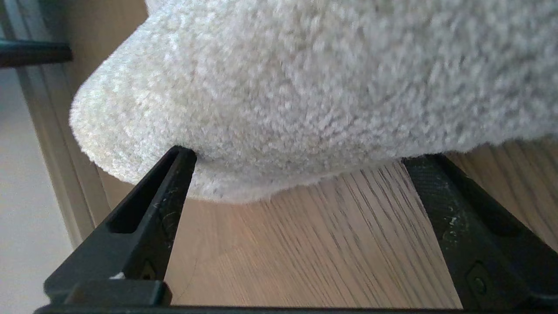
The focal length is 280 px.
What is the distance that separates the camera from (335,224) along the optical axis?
17.7cm

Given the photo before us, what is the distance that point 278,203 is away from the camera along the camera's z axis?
0.689 ft
